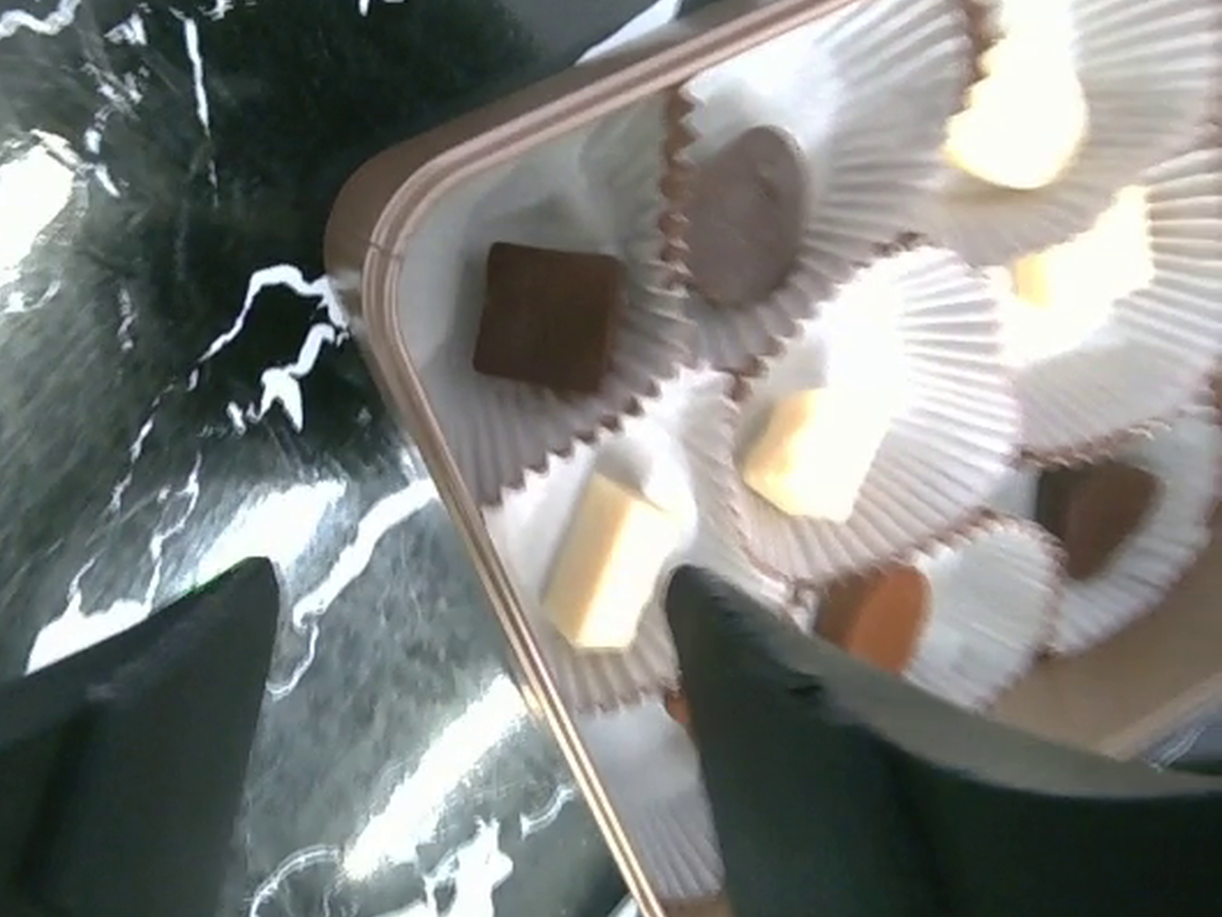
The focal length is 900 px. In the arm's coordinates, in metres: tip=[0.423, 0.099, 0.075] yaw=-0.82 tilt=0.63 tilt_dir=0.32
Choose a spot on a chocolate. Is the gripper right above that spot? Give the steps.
Chocolate: pixel (553, 303)
Where the gripper would land: (470, 583)
Offset right in the picture: about 0.030 m
Offset up in the picture: about 0.041 m
Picture right, in the arm's axes = (cos(yaw), sin(yaw)) = (cos(-0.82), sin(-0.82)) = (0.682, -0.731)
Picture up, in the arm's axes = (-sin(yaw), cos(yaw)) = (0.731, 0.682)
Move = offset right * picture right + offset up * picture up = 0.030 * (0.682, -0.731) + 0.041 * (0.731, 0.682) = (0.050, 0.006) m
New position = tip + move = (0.423, 0.099) + (0.050, 0.006) = (0.473, 0.105) m
Length of the move = sqrt(0.050^2 + 0.006^2) = 0.050 m
Lined up (within 0.02 m)? 0.050 >= 0.02, so no
